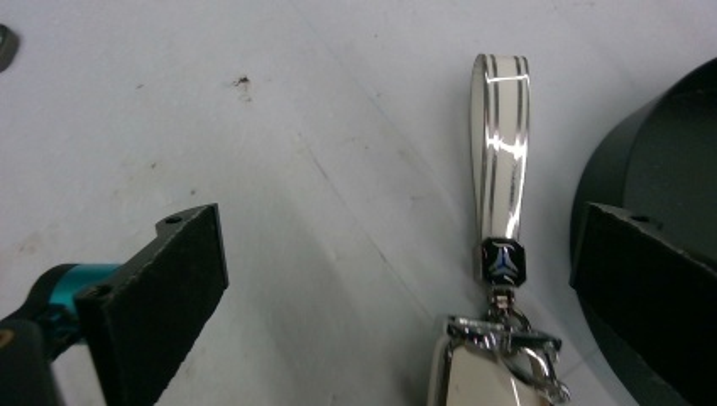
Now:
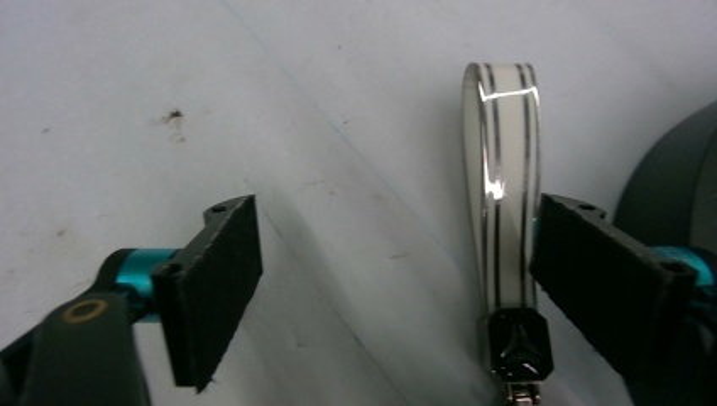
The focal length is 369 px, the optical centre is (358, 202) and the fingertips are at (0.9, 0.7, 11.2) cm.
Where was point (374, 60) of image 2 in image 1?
[403, 47]
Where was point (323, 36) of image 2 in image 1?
[363, 26]
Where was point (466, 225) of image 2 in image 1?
[468, 177]
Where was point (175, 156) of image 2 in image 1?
[243, 112]
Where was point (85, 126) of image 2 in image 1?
[171, 84]
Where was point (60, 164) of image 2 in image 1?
[151, 113]
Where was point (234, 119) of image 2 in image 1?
[290, 86]
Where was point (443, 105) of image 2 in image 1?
[456, 86]
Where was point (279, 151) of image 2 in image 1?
[326, 113]
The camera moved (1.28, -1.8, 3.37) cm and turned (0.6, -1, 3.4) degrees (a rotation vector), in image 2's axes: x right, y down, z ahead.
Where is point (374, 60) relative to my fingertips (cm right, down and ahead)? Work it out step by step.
In image 1: (403, 47)
Lens distortion: small
With the camera's turn undone = (403, 47) rotated by (-0.6, 1, -3.4) degrees = (400, 49)
Parallax in x = 400 - 374 = 26 px
Pixels from centre = 400 - 358 = 42 px
Depth = (focal length × move right - pixels from centre × move ahead) / parallax = (369 × 1.28 - 42 × 3.37) / 26 = (472.32 - 141.54) / 26 = 330.78 / 26 = 12.7 cm
Right of the camera = (x - centre x) × depth / focal length = (374 - 358) × 12.7 / 369 = 0.6 cm
Down from the camera = (y - centre y) × depth / focal length = (60 - 202) × 12.7 / 369 = -4.9 cm
Offset = (right, down, depth) - fingertips = (0.6, -4.9, 12.7) - (0.9, 0.7, 11.2) = (-0.3, -5.6, 1.5) cm
If I closed now, would that point be between the fingertips? no
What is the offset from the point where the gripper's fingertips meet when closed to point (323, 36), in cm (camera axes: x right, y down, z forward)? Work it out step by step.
In image 1: (363, 26)
Lens distortion: small
With the camera's turn undone = (363, 26) rotated by (-0.6, 1, -3.4) degrees = (359, 31)
Parallax in x = 359 - 323 = 36 px
Pixels from centre = 359 - 358 = 1 px
Depth = (focal length × move right - pixels from centre × move ahead) / parallax = (369 × 1.28 - 1 × 3.37) / 36 = (472.32 - 3.37) / 36 = 468.95 / 36 = 13.0 cm
Right of the camera = (x - centre x) × depth / focal length = (323 - 358) × 13.0 / 369 = -1.2 cm
Down from the camera = (y - centre y) × depth / focal length = (36 - 202) × 13.0 / 369 = -5.8 cm
Offset = (right, down, depth) - fingertips = (-1.2, -5.8, 13.0) - (0.9, 0.7, 11.2) = (-2.1, -6.5, 1.8) cm
If I closed now, would that point be between the fingertips? no
